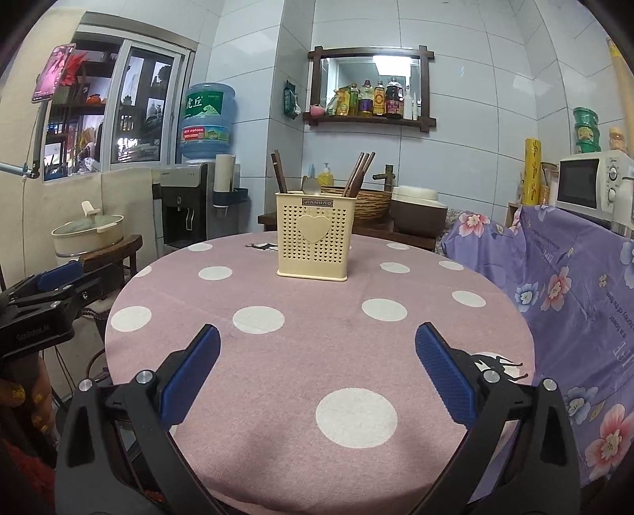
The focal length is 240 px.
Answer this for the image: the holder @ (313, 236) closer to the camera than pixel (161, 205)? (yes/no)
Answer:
Yes.
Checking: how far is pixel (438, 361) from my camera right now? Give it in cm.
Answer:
8.4 centimeters.
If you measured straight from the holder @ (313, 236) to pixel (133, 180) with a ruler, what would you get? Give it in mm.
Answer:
Best guess: 1042 millimeters.
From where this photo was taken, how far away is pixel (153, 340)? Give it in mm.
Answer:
About 242 millimeters.
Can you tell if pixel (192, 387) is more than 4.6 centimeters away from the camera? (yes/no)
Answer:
Yes.
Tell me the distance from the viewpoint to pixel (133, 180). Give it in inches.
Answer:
Depth: 34.8 inches.
